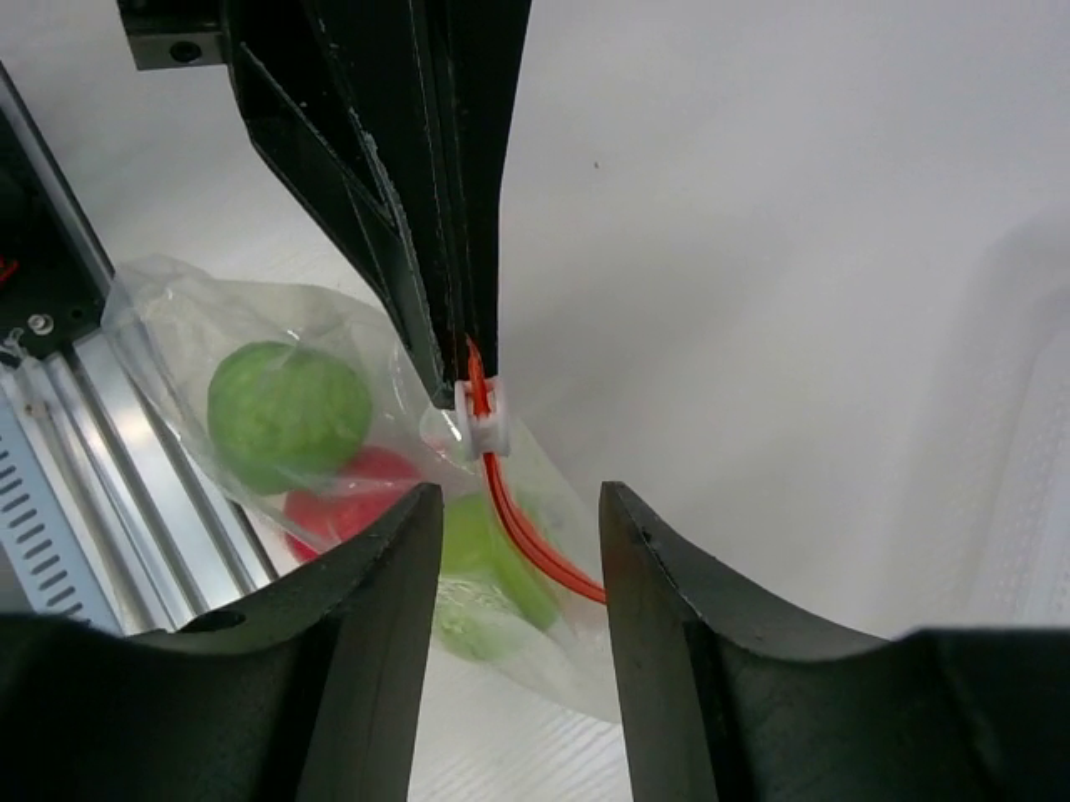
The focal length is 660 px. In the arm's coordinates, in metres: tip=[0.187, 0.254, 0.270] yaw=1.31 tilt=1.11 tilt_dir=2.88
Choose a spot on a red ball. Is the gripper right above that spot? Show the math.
Red ball: pixel (370, 485)
Spot straight below the gripper: (518, 541)
Offset right in the picture ≈ -0.077 m
Offset up in the picture ≈ 0.024 m
Picture right, in the arm's axes = (cos(yaw), sin(yaw)) = (cos(1.31), sin(1.31)) = (0.258, 0.966)
Picture up, in the arm's axes = (-sin(yaw), cos(yaw)) = (-0.966, 0.258)
Move = offset right × picture right + offset up × picture up = -0.077 × (0.258, 0.966) + 0.024 × (-0.966, 0.258) = (-0.043, -0.068) m
Goal = tip + move = (0.187, 0.254) + (-0.043, -0.068) = (0.144, 0.186) m
Distance to move = √((-0.043)² + (-0.068)²) = 0.080 m
Lined up (within 0.02 m)? 0.080 ≥ 0.02, so no
